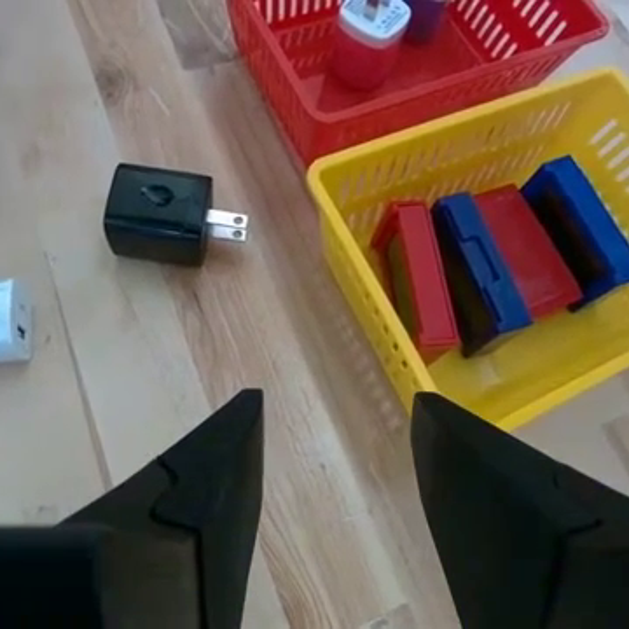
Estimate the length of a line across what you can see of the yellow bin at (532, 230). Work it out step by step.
Physical size ≈ 11.3 cm
Endpoints: (468, 110), (611, 376)
Apparent size = √((611 - 468)² + (376 - 110)²) = 302 px
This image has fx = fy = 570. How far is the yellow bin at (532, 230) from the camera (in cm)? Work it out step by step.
Distance from the camera = focal length · physical size / apparent size = 570 · 11.3 / 302 = 21.3 cm
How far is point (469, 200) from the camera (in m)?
0.23
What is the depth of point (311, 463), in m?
0.22
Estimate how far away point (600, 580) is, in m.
0.05
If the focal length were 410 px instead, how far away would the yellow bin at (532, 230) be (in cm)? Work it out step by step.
Distance from the camera = focal length · physical size / apparent size = 410 · 11.3 / 302 = 15.3 cm
